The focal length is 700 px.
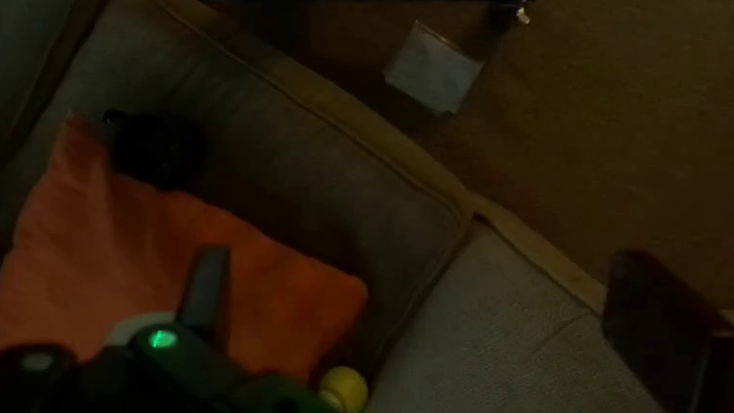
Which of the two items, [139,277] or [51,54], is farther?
[51,54]

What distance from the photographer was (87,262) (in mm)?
727

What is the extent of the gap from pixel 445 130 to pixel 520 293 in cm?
58.5

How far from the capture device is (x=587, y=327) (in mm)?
694

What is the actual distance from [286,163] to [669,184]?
0.768 m

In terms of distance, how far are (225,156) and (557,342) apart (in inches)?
17.53

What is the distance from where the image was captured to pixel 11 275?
0.739 meters

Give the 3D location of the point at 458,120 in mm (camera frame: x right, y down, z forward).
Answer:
(163, -156, 1305)

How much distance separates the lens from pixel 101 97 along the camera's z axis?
0.885m

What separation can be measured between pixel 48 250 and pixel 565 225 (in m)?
0.913

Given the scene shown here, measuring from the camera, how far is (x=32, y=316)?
0.728 meters

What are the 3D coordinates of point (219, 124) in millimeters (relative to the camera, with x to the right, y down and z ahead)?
(-188, -104, 875)

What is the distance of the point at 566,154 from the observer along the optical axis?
130.5cm

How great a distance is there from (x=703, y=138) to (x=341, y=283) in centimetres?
80.8

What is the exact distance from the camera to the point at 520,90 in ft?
4.252

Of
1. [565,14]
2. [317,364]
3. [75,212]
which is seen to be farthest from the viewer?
[565,14]

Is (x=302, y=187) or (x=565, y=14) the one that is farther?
(x=565, y=14)

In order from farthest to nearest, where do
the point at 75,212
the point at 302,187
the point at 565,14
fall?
1. the point at 565,14
2. the point at 302,187
3. the point at 75,212

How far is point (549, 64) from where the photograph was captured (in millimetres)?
1291

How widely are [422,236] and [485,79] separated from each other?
0.533 metres

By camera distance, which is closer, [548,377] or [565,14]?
[548,377]

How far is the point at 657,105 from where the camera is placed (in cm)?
129.3

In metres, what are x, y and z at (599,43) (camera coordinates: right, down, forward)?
(0.403, -0.286, 1.285)
